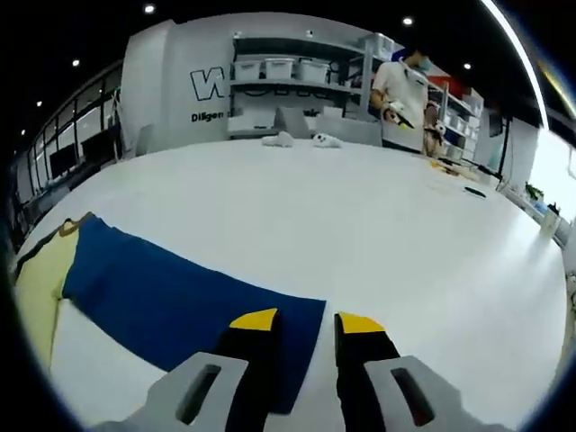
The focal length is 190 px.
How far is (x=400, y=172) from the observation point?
1.708 feet

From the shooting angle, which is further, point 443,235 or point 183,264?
point 443,235

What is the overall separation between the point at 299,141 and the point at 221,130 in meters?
1.864

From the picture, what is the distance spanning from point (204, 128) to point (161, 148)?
26.11 inches

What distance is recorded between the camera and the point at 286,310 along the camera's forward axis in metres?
0.134

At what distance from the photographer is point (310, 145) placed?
76.3 cm

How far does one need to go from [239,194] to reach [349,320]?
0.265m

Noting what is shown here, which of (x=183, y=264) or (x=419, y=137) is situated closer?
(x=183, y=264)

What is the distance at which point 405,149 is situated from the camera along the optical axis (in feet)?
3.400

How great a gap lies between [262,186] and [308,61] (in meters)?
1.930

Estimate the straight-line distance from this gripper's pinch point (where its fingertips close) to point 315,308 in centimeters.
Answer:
1.1

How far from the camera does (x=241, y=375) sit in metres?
0.050

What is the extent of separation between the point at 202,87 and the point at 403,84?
229.0 cm

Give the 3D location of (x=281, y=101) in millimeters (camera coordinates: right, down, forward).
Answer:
(-221, -1622, 2106)

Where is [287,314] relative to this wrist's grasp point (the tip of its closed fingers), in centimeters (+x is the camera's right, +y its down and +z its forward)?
(-1.9, 1.0, 0.3)

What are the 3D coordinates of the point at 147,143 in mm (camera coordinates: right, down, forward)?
(-1643, -893, 1446)

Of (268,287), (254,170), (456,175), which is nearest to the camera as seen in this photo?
(268,287)

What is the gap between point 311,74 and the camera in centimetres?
150.2

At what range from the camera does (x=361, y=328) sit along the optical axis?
0.084 metres

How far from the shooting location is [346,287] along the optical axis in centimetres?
15.5

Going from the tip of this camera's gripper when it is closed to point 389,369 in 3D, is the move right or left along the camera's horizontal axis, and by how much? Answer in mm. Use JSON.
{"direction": "right", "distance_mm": 23}

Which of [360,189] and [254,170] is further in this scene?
[254,170]

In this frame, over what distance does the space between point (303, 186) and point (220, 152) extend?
17.10 inches

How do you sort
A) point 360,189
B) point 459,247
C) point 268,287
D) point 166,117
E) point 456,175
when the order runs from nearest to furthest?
point 268,287 → point 459,247 → point 360,189 → point 456,175 → point 166,117

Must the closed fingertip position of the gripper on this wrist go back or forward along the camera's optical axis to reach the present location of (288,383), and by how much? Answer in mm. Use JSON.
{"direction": "back", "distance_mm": 42}

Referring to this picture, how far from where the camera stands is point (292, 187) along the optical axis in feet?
1.108

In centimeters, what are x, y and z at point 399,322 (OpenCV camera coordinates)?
(8.0, 7.7, 12.2)
